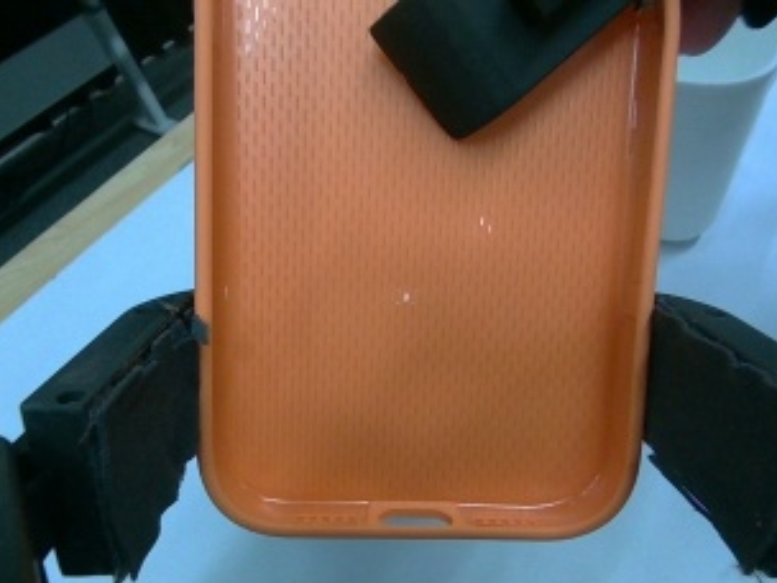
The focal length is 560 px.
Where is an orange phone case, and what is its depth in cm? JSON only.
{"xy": [425, 295], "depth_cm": 9.2}
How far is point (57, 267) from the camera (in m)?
0.418
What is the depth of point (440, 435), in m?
0.094
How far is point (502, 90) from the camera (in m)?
0.079
